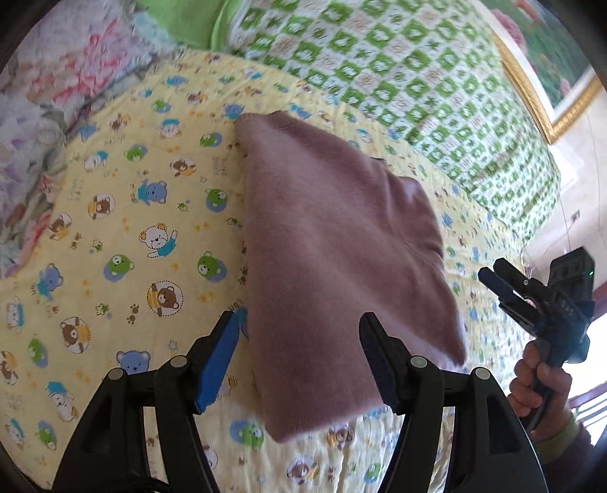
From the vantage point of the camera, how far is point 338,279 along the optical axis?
0.592 feet

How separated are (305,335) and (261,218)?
0.091 m

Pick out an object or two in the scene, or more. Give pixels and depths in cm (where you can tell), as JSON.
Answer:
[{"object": "folded mauve knitted sweater", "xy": [334, 266], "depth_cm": 18.6}, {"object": "gold-framed painting", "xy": [543, 57]}, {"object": "green-and-white checked quilt", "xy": [398, 76], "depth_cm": 30.6}]

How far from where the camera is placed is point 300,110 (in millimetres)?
316

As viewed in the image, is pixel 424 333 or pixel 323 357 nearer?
pixel 323 357

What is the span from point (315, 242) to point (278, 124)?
16.3 cm

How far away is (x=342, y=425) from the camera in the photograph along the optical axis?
0.181 metres

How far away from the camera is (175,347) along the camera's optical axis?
0.157 metres

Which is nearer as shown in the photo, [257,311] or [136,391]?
[136,391]

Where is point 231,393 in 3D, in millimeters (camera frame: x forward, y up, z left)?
(159, -110, 54)

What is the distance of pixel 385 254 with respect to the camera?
21.6 cm

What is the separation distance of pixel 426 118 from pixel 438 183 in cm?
15.3

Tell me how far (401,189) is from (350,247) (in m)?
0.132

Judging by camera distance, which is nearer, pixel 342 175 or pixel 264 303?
pixel 264 303

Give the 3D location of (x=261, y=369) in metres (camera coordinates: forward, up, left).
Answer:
(0.151, -0.080, 0.027)

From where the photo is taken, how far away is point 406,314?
207 mm

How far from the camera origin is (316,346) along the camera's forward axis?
6.03 inches

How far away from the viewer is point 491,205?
0.524 metres
